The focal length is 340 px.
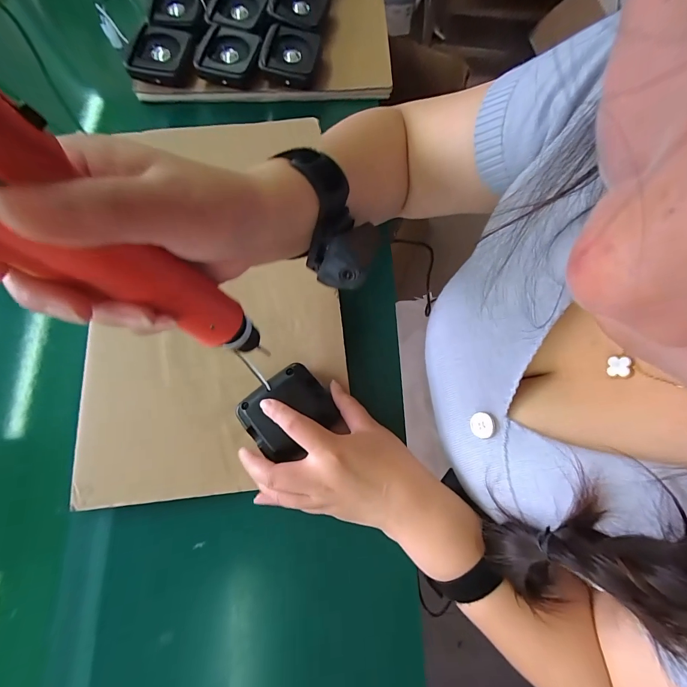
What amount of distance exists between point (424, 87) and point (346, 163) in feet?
2.20

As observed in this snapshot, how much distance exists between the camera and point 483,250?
23.2 cm

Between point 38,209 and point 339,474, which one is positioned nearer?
point 38,209

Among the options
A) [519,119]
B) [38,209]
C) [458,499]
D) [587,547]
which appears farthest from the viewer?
[458,499]

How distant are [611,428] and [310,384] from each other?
21.7 centimetres

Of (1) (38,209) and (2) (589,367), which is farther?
(2) (589,367)

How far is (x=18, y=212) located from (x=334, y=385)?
23.3 cm

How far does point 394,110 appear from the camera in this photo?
0.30m

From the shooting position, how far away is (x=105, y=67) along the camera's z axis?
3.293 ft

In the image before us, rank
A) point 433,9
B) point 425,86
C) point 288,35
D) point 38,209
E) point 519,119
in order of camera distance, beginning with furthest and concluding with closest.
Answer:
point 433,9
point 425,86
point 288,35
point 519,119
point 38,209

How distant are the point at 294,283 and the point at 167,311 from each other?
0.17m

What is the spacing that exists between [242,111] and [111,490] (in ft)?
1.51

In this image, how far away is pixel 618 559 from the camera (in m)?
0.16

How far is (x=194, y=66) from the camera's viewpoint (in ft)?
1.36

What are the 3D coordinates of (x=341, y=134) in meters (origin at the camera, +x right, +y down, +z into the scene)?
(-0.001, -0.174, 0.289)

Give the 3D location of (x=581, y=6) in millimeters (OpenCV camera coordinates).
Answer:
(652, -917, 931)

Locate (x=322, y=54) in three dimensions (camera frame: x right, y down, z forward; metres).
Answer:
(-0.025, -0.352, 0.425)

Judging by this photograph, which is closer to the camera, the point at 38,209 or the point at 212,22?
the point at 38,209

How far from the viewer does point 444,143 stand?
294 millimetres

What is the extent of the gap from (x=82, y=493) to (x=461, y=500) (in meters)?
0.31

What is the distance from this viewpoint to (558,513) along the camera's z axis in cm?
19.5

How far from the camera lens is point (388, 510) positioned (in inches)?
9.59

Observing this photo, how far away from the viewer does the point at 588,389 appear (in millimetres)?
202
